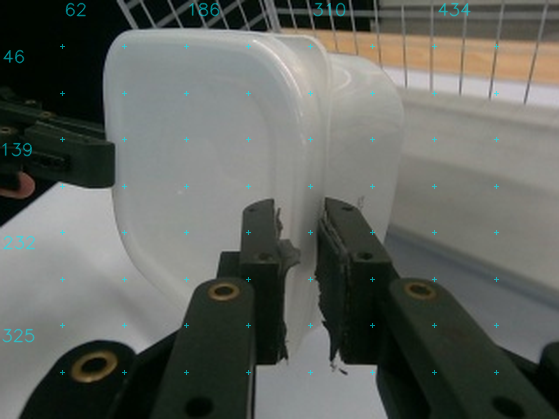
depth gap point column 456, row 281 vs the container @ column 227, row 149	10.8 centimeters.
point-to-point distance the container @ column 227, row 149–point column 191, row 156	2.8 centimeters.
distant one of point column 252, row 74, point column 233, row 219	Point column 233, row 219.
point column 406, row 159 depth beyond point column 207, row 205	14.6 centimeters.
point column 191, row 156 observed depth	16.2 centimeters.
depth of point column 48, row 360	30.1 centimeters.
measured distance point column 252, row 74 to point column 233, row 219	6.2 centimeters.
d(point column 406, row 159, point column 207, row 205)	20.1 centimeters.
